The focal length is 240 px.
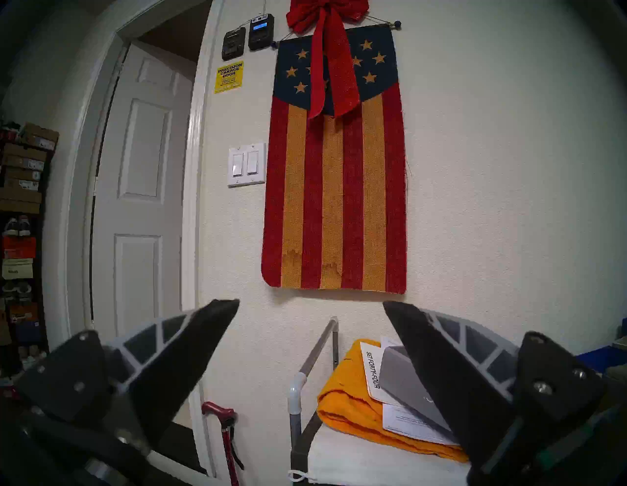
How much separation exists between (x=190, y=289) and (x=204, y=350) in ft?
2.147

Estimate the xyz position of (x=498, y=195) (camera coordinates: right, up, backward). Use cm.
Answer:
(40.8, 10.0, -47.5)

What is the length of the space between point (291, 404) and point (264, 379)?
39.7cm

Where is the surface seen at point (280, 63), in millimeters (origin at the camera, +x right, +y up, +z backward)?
(-89, 510, -631)

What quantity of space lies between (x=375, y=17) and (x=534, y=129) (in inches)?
20.53

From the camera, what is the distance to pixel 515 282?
1.492ft

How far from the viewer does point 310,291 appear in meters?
0.575

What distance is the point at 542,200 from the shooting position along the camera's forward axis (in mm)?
445

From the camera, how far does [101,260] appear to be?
105.2 cm

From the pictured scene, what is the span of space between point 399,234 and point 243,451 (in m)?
0.741

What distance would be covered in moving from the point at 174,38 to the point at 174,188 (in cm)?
96.2

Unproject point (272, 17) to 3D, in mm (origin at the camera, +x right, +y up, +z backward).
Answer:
(-126, 720, -650)

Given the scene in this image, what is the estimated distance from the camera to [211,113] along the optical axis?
69.4 centimetres

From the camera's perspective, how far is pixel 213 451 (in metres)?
0.619

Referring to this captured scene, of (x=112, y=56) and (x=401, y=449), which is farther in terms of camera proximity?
(x=112, y=56)

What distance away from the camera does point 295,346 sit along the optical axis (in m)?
0.574

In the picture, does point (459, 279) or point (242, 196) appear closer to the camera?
point (459, 279)

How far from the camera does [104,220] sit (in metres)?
1.070

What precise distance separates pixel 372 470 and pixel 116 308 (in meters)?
1.399

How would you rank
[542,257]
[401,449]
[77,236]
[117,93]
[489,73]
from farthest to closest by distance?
[117,93] > [77,236] > [489,73] > [542,257] > [401,449]

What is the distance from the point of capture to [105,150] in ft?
3.501

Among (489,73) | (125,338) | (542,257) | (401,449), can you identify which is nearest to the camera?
(125,338)

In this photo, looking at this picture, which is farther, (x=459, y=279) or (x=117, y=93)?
(x=117, y=93)
